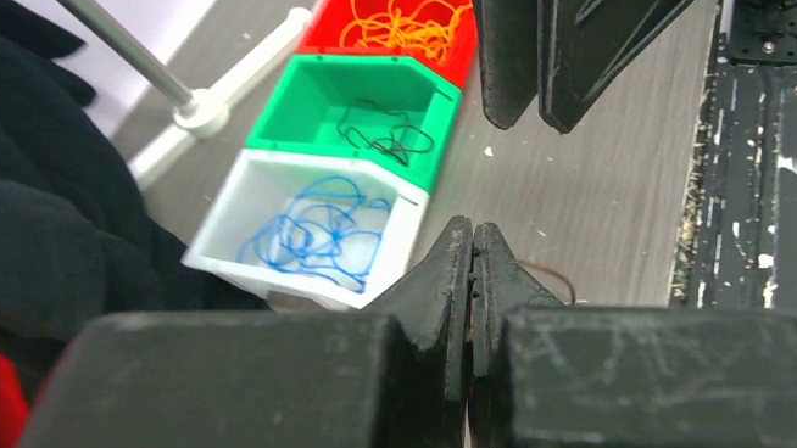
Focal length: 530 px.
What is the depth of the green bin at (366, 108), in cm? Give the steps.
Actual span ≈ 18.6 cm
Edge pixels: (276, 89), (450, 132)
Apparent span = sqrt((450 - 276)^2 + (132 - 89)^2) = 179 px
Depth = focal length * actual span / apparent span = 530 * 18.6 / 179 = 55.1 cm
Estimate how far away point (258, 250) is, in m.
0.517
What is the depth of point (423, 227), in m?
0.504
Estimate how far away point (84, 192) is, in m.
0.522
